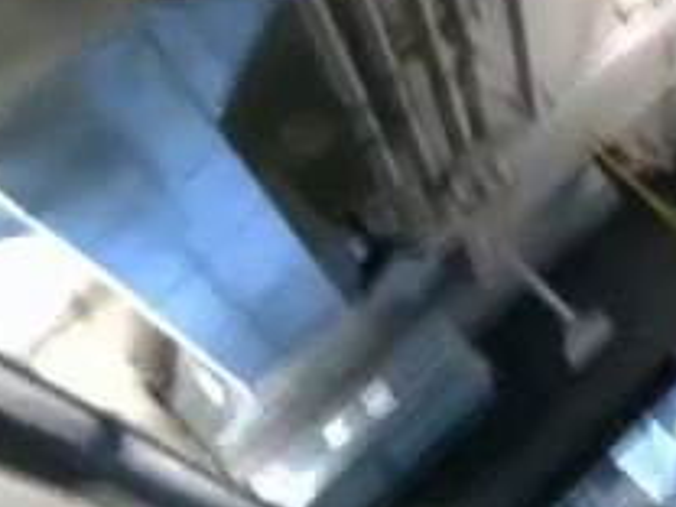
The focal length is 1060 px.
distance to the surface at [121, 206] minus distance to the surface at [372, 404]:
-1.80m
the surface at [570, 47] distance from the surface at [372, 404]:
1.75m
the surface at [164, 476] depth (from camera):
2.95m
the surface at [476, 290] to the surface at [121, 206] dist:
2.59m
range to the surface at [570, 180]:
5.09m
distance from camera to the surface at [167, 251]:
3.12m
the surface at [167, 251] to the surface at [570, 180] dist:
2.54m
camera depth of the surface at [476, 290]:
5.19m
